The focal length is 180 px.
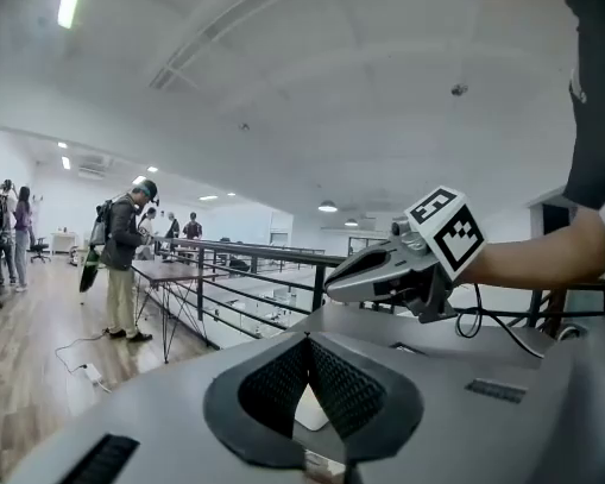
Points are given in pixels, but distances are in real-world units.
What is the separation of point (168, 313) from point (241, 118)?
3.59 m

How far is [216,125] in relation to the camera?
9.632 ft

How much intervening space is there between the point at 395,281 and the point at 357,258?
7.7cm

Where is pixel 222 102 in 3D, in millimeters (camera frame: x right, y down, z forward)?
(-1458, -2529, 2663)

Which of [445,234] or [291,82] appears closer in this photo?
[445,234]

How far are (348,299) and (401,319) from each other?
82.7cm

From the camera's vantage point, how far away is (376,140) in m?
3.35

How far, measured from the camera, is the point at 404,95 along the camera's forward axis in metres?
2.17

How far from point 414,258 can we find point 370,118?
3.66 meters

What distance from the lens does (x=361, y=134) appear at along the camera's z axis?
3.27 m

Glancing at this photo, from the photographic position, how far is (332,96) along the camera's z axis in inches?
98.03

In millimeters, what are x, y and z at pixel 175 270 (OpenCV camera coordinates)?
(-1177, 259, 1464)

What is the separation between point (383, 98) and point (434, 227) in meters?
3.41

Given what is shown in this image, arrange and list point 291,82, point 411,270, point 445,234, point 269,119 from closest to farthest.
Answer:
point 445,234 → point 411,270 → point 291,82 → point 269,119

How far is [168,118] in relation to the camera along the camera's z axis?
88.85 inches

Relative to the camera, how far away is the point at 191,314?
6.444 feet

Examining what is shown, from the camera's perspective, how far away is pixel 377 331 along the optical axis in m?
0.68

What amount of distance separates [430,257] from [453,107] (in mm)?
3769

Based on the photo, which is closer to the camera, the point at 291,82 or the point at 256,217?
the point at 291,82

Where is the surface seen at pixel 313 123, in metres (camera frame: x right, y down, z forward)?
(0.194, -2.317, 3.135)

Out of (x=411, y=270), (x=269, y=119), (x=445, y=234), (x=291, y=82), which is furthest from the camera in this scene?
(x=269, y=119)

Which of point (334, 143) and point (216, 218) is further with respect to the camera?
point (216, 218)

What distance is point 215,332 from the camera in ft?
5.57
